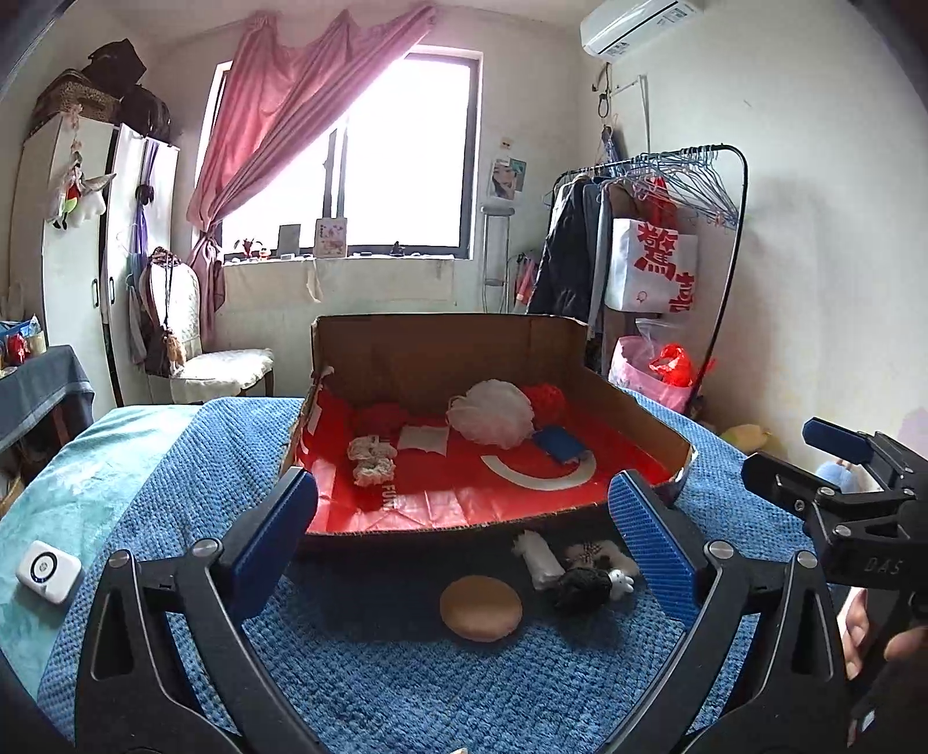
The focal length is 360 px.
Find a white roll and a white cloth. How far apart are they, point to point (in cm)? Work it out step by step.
White roll: at (540, 560), depth ≈ 22.9 cm
White cloth: at (424, 438), depth ≈ 41.1 cm
Gap across the image ≈ 11.5 cm
Depth gap = 41.1 − 22.9 = 18.2 cm
Straight-line distance = √(gap across the image² + depth gap²) = √(11.5² + 18.2²) = 21.5 cm
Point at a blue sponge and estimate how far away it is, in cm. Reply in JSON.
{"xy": [560, 444], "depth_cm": 40.2}
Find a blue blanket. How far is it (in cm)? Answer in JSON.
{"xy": [406, 667], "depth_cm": 15.6}
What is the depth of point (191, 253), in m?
1.553
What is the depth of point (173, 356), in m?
1.248
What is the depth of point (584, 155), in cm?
173.1
